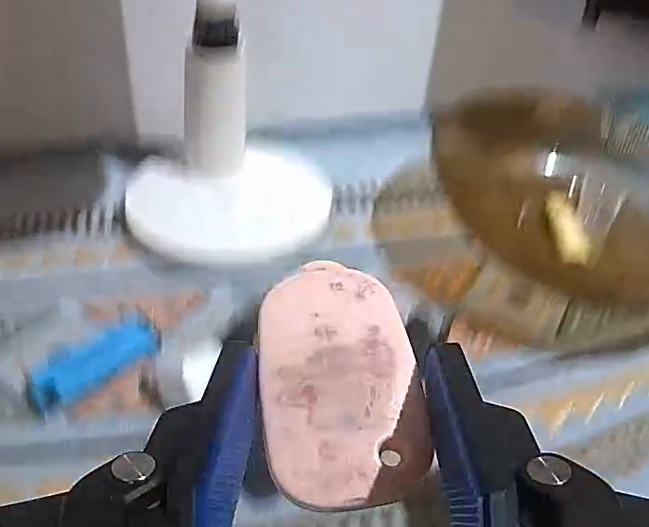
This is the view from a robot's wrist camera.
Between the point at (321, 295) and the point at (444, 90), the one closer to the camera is the point at (321, 295).
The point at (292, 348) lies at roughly 128 mm from the camera.
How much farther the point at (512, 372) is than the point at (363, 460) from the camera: 218 mm.
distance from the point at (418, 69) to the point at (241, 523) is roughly 423 mm
